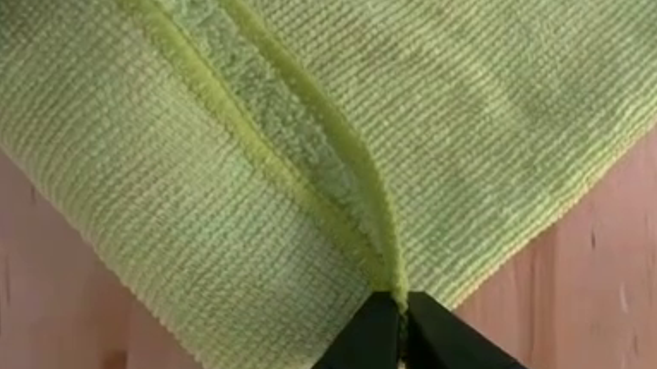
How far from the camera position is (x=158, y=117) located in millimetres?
116

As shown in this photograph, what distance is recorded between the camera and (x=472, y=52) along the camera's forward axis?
127 millimetres

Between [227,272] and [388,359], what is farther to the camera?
[227,272]

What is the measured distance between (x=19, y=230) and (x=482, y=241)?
0.332ft

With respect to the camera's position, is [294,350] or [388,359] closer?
[388,359]

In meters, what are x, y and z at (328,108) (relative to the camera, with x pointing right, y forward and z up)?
(0.000, 0.119, 0.016)

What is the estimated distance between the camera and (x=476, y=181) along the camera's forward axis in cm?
12.2

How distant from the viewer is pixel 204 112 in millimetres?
117

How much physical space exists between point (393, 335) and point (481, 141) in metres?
0.06

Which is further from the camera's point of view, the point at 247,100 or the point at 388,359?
the point at 247,100

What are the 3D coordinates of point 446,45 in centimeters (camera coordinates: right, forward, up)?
(2.7, 12.7, 3.1)

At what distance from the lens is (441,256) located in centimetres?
11.9

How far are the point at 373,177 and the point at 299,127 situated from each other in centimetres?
1.9

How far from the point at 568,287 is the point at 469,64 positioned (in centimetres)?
6.0

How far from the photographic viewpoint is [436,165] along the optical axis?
122mm

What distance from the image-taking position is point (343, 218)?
4.64 inches

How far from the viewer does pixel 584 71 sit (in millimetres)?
129

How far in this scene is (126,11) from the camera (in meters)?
0.12

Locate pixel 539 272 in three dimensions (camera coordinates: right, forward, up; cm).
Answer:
(5.2, 13.3, -2.1)

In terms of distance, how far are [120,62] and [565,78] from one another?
98 mm
